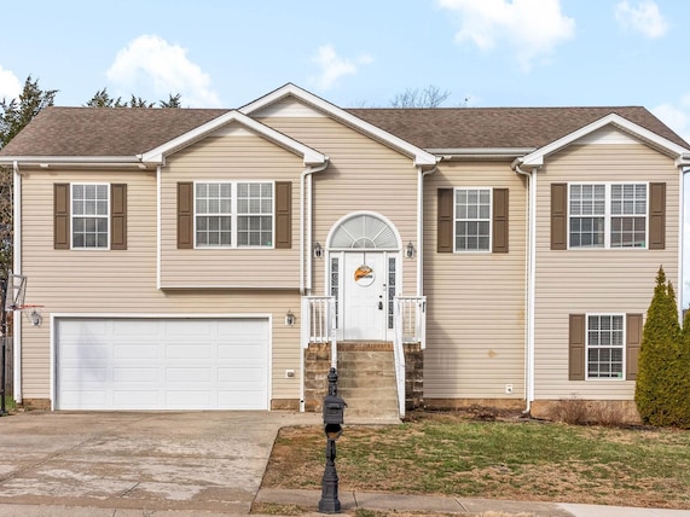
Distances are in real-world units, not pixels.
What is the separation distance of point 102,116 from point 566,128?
1132 centimetres

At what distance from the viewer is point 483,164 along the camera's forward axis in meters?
18.2

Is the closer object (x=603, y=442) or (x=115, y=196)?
(x=603, y=442)

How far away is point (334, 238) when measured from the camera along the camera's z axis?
1759cm

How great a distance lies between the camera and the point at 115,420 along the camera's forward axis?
50.1ft

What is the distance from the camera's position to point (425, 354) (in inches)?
711

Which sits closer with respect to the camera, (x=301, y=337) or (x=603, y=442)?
(x=603, y=442)

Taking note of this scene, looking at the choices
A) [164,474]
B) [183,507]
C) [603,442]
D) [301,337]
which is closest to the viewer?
[183,507]

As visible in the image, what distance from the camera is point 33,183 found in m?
17.5

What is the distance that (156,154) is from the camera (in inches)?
661

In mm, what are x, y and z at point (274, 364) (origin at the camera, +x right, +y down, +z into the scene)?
(-1499, 2261, 17500)

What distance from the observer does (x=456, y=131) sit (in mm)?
19327

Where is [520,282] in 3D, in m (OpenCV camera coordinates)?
(3.88, 0.52, 18.18)

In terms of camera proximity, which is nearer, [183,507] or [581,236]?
[183,507]

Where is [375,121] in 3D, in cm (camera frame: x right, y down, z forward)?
(75, -341, 2037)

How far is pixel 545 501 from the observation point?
32.1 ft

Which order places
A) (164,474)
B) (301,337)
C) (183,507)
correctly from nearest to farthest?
(183,507), (164,474), (301,337)

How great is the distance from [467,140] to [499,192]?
1425 mm

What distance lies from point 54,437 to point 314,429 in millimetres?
4291

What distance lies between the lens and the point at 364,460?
11543 millimetres

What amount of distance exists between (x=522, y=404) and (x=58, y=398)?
33.0 ft

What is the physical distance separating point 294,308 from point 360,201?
271 cm

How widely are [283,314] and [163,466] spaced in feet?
23.2
